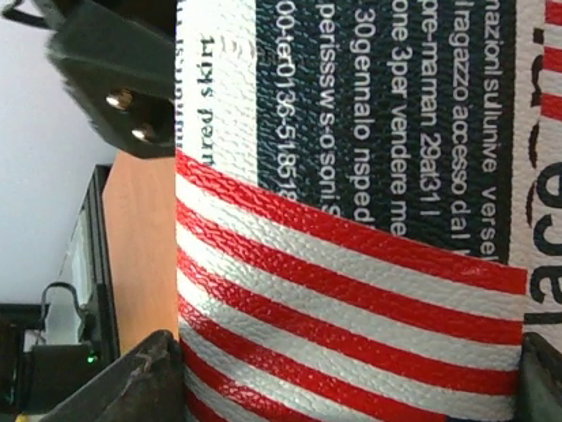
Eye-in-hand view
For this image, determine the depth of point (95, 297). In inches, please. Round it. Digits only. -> 24
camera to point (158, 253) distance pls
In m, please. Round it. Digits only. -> 0.48
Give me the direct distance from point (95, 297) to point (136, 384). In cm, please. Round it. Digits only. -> 57
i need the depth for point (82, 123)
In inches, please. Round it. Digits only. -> 28
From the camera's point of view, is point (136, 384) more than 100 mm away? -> no
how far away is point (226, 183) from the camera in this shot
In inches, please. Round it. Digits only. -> 3
